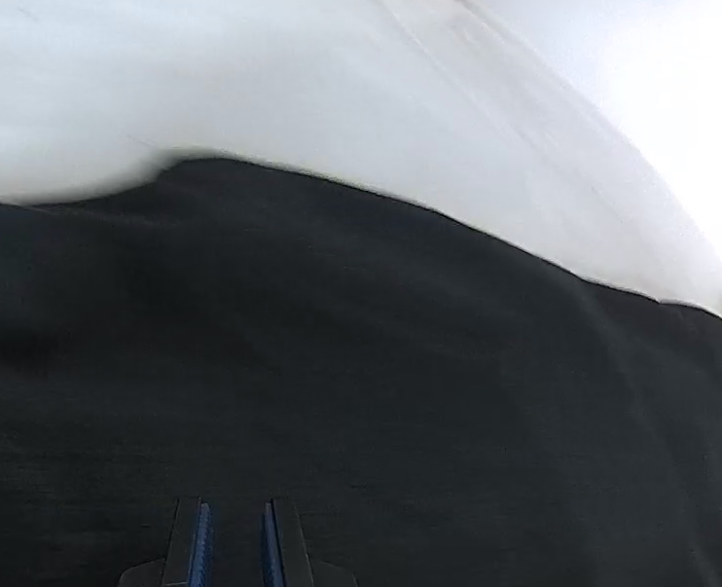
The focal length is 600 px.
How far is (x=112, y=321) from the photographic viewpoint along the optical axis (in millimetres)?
187

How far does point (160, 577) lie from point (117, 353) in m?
0.116

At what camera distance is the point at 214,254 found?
0.217 meters

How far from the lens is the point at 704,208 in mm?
1694

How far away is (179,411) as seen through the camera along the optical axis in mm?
177

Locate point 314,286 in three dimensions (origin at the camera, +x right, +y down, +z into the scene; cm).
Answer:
(-1.8, -0.3, 23.1)

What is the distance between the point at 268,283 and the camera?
222mm

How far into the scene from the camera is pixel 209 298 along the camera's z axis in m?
0.209

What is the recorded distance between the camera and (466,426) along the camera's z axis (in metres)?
0.223

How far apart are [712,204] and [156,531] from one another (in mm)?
1969

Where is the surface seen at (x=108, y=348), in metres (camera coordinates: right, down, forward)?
(-0.081, 0.017, 0.181)

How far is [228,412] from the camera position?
0.185 meters

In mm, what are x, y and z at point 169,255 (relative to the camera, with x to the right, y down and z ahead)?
(-69, -15, 210)

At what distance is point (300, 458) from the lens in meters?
0.183
